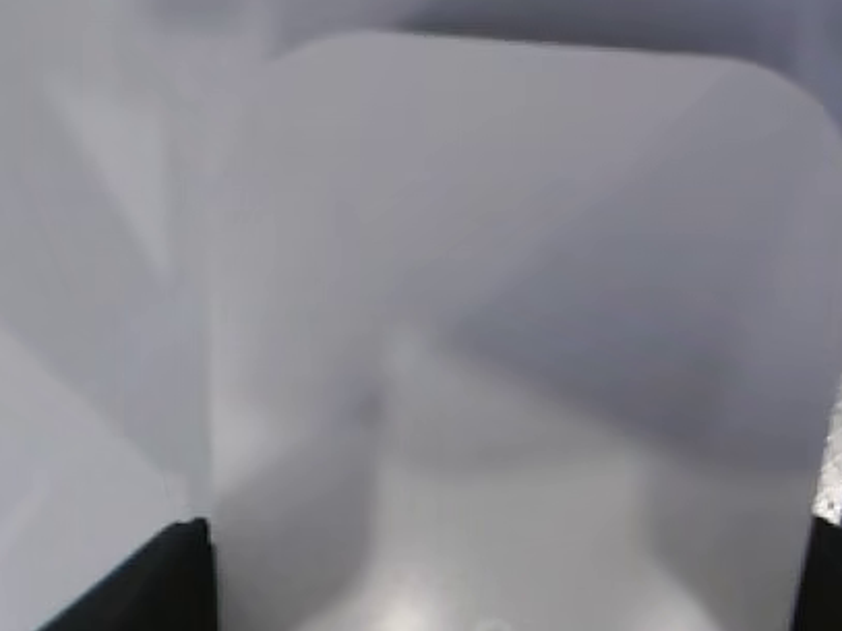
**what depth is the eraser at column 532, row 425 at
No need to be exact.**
Approximately 4 inches.

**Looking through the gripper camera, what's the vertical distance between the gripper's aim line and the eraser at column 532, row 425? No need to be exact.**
Up by 1 inch.

